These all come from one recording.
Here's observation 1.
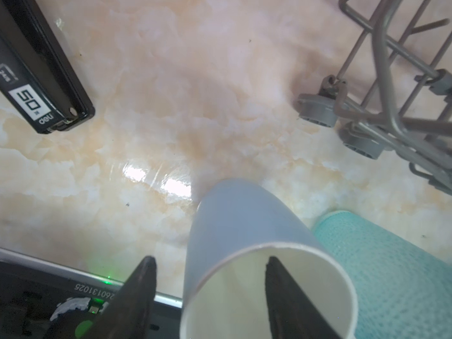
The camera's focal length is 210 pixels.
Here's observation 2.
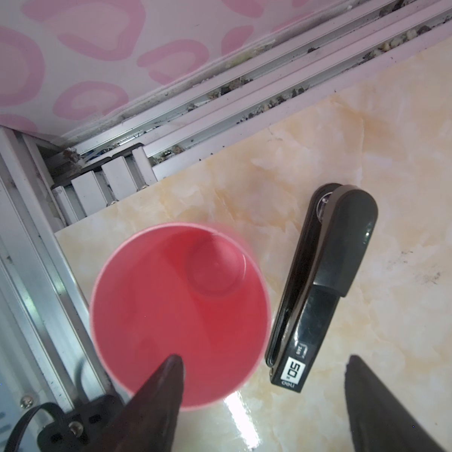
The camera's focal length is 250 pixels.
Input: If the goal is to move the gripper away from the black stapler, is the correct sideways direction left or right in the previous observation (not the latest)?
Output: Right
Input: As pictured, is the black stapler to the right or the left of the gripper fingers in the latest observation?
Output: Right
